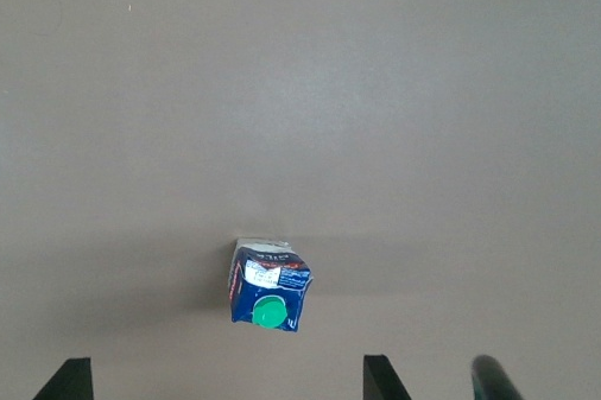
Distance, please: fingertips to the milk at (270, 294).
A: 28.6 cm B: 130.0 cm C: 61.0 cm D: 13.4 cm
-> A
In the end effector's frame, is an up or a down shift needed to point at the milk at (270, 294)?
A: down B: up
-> A
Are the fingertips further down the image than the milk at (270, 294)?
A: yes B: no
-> A
